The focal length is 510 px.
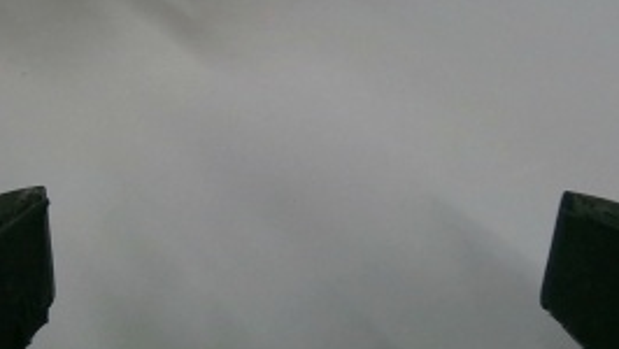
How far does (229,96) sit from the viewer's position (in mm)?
179

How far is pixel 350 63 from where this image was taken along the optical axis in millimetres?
191

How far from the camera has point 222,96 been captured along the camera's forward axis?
179 mm

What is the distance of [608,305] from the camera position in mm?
84

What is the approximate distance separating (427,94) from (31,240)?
5.57 inches

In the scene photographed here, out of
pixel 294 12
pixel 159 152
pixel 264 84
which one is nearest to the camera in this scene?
pixel 159 152

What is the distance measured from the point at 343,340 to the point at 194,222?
0.176 feet

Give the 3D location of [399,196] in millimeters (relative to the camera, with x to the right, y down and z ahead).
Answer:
(26, 7, 156)

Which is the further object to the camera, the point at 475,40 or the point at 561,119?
the point at 475,40

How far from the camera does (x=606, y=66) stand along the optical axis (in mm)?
195

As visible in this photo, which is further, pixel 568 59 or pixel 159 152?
pixel 568 59

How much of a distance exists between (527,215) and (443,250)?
1.11 inches

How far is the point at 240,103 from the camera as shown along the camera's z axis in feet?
0.58

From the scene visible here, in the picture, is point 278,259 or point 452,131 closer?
point 278,259

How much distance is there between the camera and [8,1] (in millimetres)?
210

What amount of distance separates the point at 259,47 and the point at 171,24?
0.132 feet

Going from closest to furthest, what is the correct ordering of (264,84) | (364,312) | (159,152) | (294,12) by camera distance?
(364,312) < (159,152) < (264,84) < (294,12)

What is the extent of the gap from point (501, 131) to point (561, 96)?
29mm

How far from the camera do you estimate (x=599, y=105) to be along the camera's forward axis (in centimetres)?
18.2

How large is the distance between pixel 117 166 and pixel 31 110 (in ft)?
0.15

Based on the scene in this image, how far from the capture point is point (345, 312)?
0.13m

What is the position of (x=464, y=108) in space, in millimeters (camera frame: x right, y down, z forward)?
(52, -23, 180)

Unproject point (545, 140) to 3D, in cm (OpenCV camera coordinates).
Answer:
(7.5, -1.1, 17.1)
